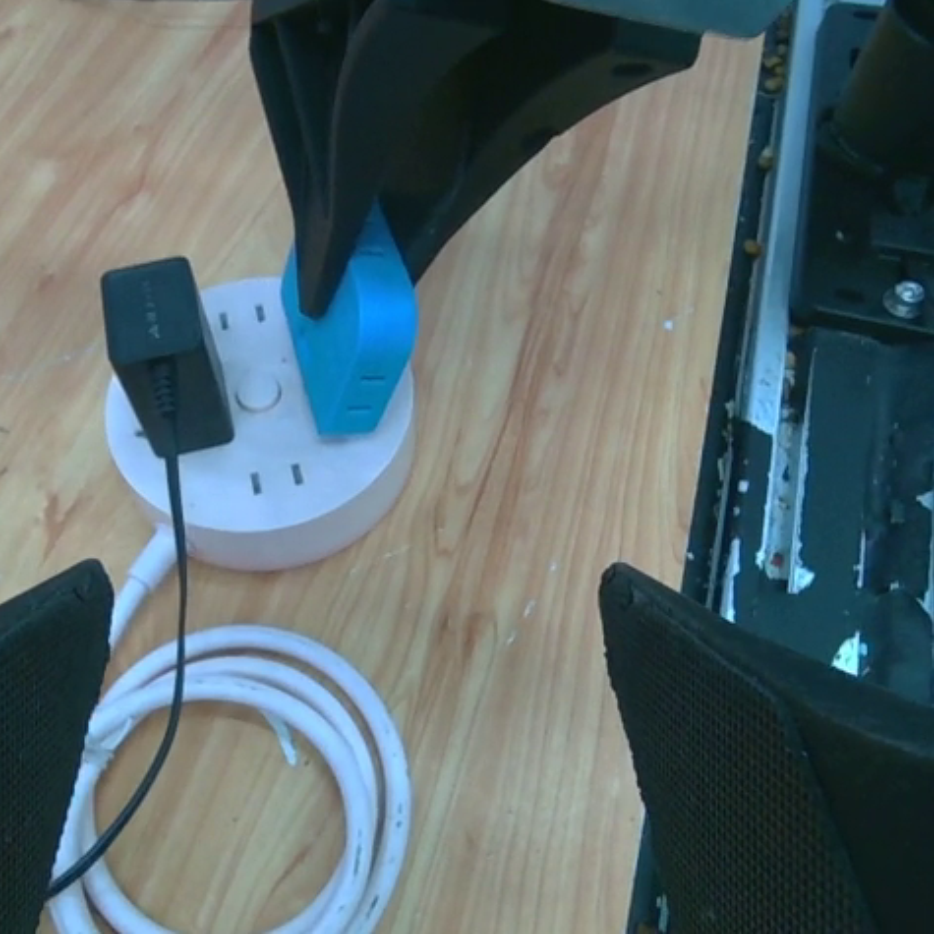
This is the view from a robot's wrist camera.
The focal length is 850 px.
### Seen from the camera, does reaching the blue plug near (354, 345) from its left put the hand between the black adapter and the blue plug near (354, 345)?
yes

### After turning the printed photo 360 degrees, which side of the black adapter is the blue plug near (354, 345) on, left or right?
right

